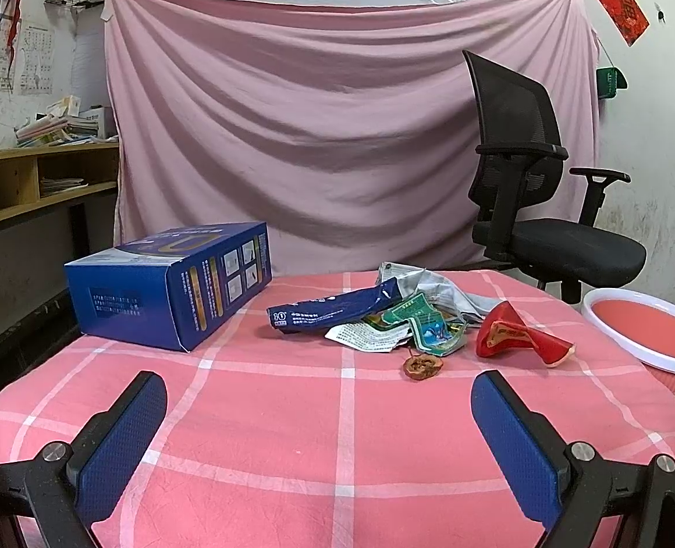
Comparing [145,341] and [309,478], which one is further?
[145,341]

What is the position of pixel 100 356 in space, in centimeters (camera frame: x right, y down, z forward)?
(-19.4, 6.9, 24.1)

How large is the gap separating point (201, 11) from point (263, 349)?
119.1 cm

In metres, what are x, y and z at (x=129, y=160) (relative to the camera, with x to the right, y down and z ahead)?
(-0.667, -0.368, 0.972)

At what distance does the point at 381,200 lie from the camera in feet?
3.741

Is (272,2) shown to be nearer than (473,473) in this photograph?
No

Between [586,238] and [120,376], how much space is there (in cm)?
97.5

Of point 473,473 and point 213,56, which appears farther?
point 213,56

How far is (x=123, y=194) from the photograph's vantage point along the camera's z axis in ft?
3.204

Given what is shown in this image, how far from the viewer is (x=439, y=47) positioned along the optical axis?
0.988 metres

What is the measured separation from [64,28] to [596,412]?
5.721 ft

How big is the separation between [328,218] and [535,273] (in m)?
0.647

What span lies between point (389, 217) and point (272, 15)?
78.6 cm

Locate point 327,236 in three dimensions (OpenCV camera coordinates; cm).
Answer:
(-3.1, -12.2, 116.1)

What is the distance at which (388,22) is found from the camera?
960mm

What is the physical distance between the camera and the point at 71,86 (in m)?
0.968

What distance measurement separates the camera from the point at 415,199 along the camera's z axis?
1.148 m

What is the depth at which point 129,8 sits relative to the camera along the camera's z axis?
2.711 feet

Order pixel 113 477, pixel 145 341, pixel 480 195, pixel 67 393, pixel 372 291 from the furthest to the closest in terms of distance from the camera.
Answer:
pixel 480 195, pixel 372 291, pixel 145 341, pixel 67 393, pixel 113 477

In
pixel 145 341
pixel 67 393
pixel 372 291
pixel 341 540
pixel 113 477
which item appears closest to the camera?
pixel 113 477

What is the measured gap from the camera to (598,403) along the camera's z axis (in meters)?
0.201

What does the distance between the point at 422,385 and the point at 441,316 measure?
11.2cm

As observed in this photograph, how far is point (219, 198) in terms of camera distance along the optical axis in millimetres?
1097
